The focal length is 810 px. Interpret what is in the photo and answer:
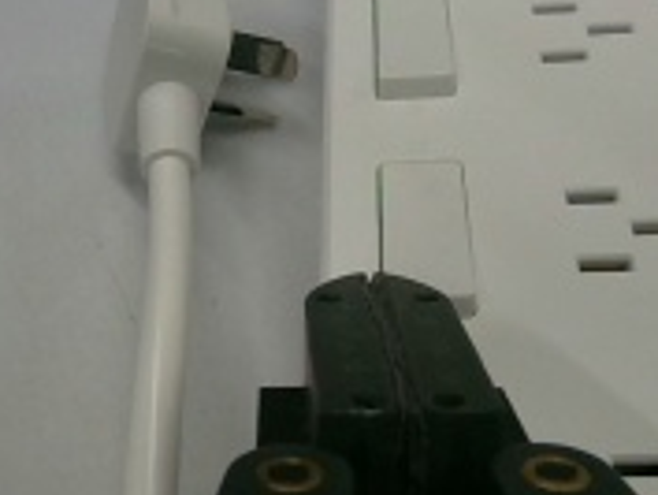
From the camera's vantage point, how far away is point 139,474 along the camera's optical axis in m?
0.106

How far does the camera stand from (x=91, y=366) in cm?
14.7

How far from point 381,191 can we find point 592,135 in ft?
0.121

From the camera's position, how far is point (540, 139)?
0.138m

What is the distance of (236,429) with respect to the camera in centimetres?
13.8

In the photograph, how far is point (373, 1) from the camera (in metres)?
0.160

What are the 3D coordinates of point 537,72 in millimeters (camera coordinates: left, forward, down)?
(-37, 146, -31)

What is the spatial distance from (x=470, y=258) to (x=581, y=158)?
28 millimetres

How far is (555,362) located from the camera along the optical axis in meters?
0.115

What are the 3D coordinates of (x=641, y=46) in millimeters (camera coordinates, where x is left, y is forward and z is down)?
(-56, 148, -36)

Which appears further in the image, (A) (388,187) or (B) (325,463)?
(A) (388,187)

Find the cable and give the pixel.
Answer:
(157, 385)

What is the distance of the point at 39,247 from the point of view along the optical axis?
0.164 m

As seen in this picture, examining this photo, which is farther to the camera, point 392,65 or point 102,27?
point 102,27

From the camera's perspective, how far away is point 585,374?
11.3cm

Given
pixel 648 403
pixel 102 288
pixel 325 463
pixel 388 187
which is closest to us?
pixel 325 463
